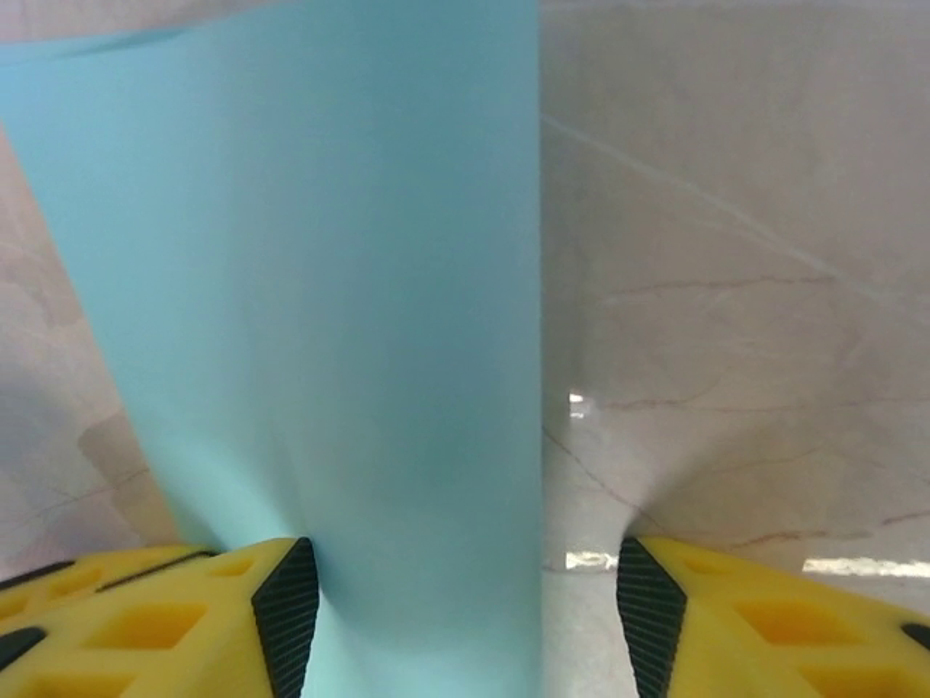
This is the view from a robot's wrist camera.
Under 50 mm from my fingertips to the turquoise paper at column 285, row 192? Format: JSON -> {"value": false}
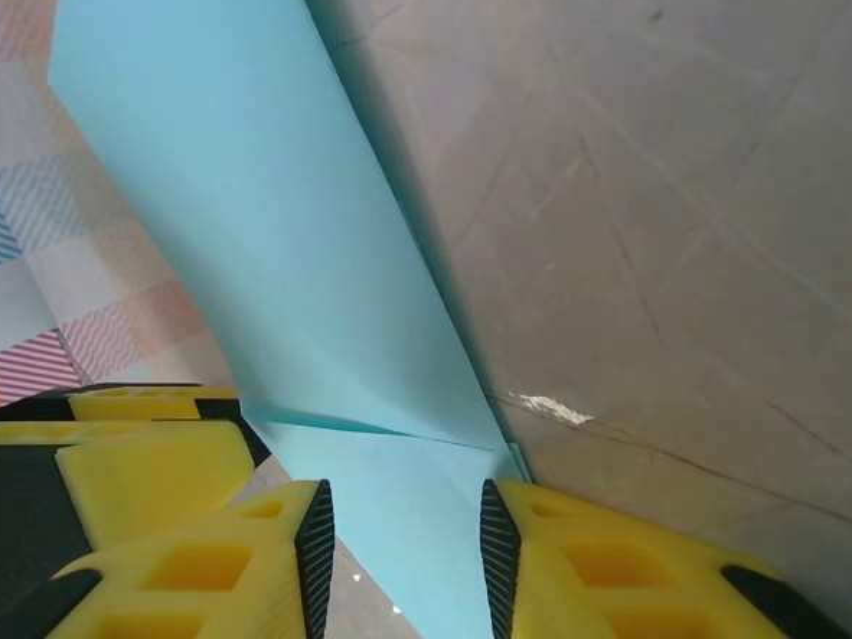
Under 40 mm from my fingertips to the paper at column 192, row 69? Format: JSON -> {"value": false}
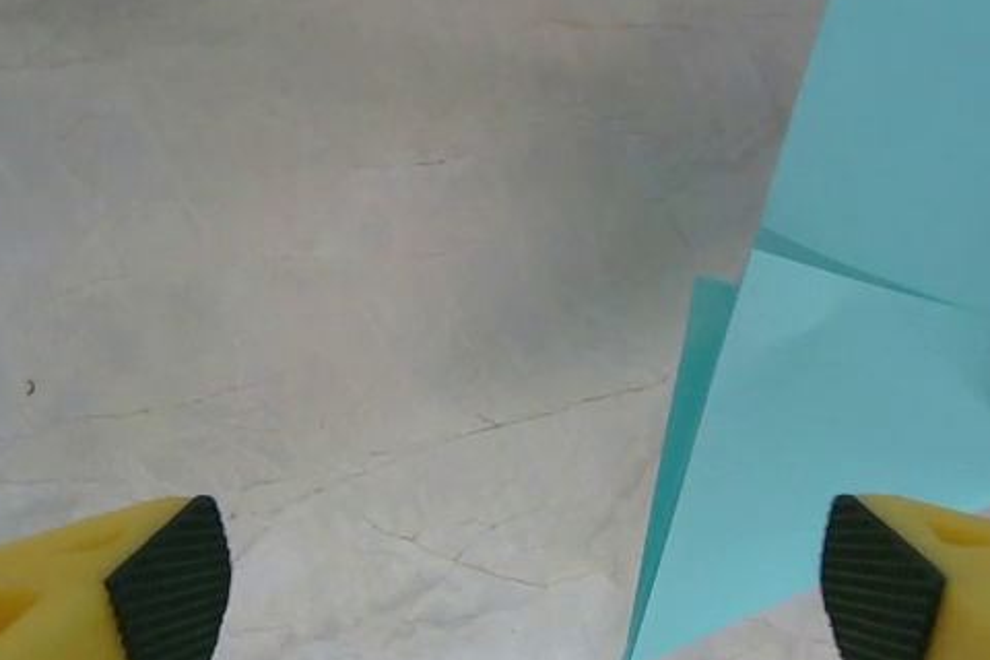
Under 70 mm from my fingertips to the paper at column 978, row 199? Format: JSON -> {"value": false}
